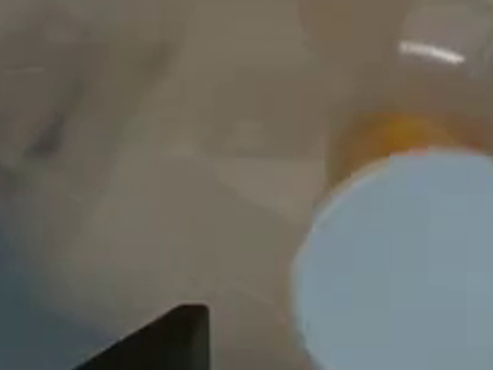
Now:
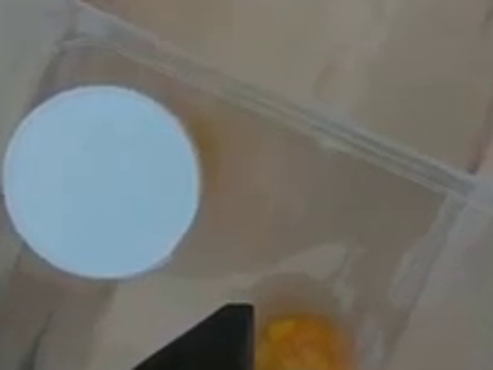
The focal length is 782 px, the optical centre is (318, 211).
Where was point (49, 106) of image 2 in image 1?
out of view
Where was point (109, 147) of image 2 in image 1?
out of view
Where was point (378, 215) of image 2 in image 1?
out of view
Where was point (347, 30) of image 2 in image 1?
out of view
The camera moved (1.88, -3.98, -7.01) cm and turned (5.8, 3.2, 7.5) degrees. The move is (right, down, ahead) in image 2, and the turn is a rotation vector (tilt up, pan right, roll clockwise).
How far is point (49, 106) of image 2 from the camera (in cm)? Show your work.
Match in image 1: out of view, so can't triangulate
Estimated depth ≈ 17.6 cm
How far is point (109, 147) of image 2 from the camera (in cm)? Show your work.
Match in image 1: out of view, so can't triangulate
Estimated depth ≈ 17.8 cm
